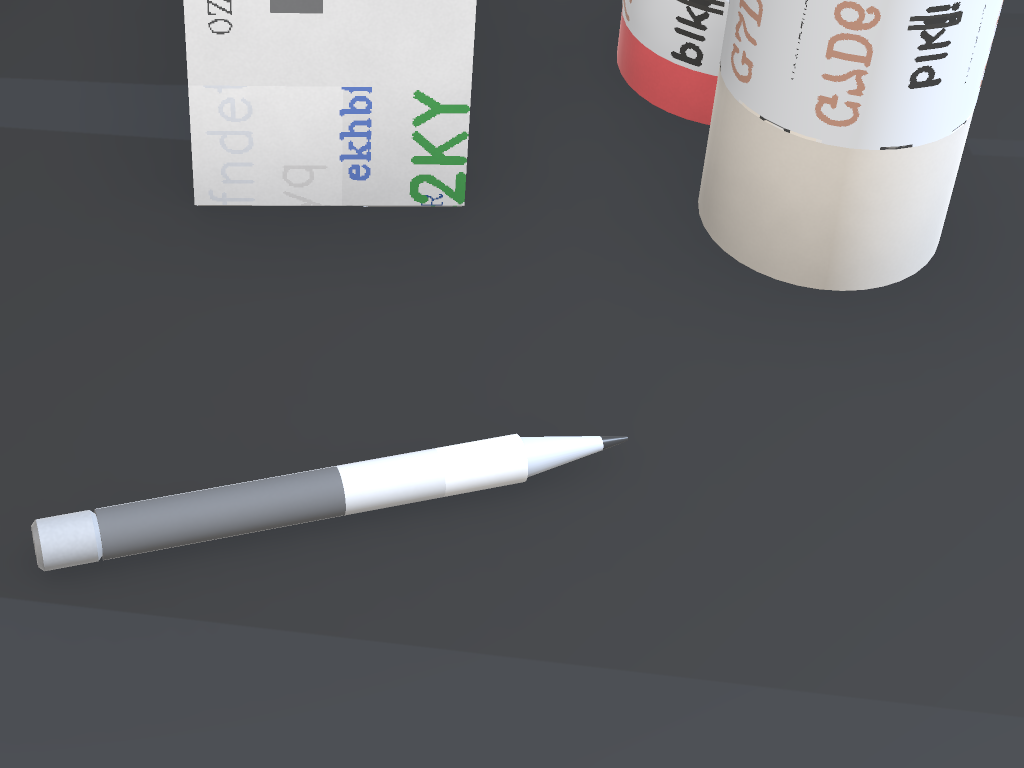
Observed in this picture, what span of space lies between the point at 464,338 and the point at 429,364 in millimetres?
12

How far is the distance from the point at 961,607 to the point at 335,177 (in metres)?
0.180

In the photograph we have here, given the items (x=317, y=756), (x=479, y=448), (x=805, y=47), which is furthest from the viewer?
(x=805, y=47)

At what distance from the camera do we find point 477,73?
51.0 cm

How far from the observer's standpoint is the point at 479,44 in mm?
522

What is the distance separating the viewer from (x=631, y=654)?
359mm

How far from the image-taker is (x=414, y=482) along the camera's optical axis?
37.9 centimetres

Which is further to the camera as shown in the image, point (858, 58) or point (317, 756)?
point (858, 58)

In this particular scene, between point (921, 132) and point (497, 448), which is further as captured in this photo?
point (921, 132)

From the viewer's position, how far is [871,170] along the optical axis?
426 mm

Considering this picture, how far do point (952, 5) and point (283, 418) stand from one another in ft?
0.546

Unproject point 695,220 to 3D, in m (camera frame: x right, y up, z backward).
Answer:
(0.045, 0.040, -0.466)

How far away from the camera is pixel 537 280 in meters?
0.444

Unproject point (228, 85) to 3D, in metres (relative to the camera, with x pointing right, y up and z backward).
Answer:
(-0.065, 0.068, -0.435)

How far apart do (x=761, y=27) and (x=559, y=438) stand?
4.08 inches

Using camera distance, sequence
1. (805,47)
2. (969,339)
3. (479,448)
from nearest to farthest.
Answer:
(479,448) < (805,47) < (969,339)

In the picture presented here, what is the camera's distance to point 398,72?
43.7cm

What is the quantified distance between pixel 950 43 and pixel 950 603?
0.122m

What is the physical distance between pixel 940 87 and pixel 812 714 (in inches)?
5.78

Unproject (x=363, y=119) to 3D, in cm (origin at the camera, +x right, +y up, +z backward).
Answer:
(-3.5, 6.2, -44.4)

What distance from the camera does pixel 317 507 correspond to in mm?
374

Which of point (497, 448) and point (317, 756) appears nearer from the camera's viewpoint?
point (317, 756)

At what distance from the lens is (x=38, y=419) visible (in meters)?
0.397
